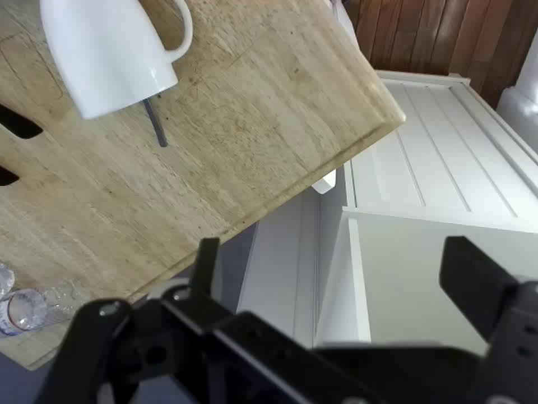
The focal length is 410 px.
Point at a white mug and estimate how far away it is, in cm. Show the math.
Pixel: (112, 58)
Edge pixels: (54, 59), (176, 59)
Span in pixels = 176 - 54 = 122 px
Actual span ~ 10.4 cm
Depth = focal length * actual span / span in pixels = 410 * 10.4 / 122 = 35.0 cm
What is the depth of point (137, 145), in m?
0.476
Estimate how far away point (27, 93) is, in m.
0.459
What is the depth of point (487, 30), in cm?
124.0
